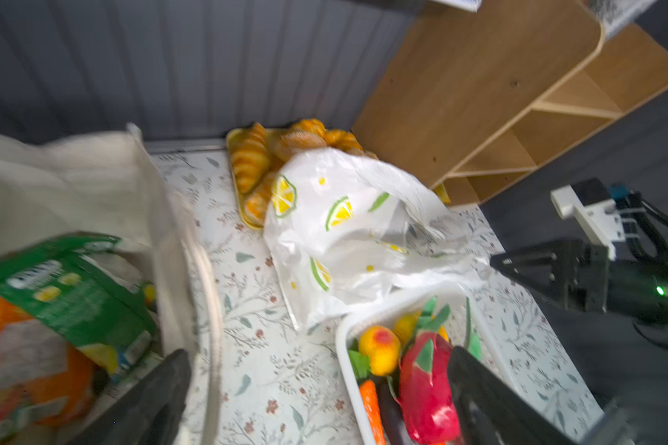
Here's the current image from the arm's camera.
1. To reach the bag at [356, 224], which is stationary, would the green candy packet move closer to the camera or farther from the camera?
Farther
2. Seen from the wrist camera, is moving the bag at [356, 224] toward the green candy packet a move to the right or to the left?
Left
